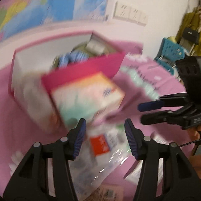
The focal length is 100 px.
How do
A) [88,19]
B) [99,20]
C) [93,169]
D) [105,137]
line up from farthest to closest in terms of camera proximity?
[99,20] → [88,19] → [105,137] → [93,169]

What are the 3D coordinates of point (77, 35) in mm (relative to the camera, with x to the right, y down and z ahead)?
(-82, -221, 265)

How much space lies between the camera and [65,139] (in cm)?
7.8

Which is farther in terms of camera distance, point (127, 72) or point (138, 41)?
point (138, 41)

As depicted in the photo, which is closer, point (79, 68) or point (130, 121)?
point (130, 121)

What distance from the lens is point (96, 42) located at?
296 mm

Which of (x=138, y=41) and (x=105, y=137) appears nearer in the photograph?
(x=105, y=137)

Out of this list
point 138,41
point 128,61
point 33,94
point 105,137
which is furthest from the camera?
point 138,41

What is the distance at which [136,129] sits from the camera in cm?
9.4

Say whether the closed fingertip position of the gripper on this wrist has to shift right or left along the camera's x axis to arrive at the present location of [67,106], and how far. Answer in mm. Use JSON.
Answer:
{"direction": "left", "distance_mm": 60}

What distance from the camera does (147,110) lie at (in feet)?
0.59

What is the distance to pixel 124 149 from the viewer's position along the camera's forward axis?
0.511 feet

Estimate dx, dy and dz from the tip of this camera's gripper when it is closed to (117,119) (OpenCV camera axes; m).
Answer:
(0.032, 0.012, 0.080)

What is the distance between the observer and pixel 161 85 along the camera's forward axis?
1.041 feet

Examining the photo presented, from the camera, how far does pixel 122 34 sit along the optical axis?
390 mm

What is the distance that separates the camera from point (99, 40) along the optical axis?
0.914 ft

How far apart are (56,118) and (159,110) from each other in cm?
26.8

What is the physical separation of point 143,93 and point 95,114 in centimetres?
18.6

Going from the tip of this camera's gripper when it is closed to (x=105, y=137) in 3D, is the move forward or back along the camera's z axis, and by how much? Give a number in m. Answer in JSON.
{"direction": "forward", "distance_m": 0.033}

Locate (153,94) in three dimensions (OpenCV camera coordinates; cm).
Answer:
(17.3, -1.9, 27.9)

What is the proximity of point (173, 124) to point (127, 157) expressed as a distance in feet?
0.36

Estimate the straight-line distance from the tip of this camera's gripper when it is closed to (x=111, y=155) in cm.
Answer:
7.0

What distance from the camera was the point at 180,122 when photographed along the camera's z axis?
0.303 ft

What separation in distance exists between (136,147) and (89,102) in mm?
109

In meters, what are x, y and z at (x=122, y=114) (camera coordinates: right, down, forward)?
(0.052, 0.033, 0.221)

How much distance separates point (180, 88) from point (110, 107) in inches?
15.59

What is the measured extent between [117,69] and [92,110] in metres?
0.17
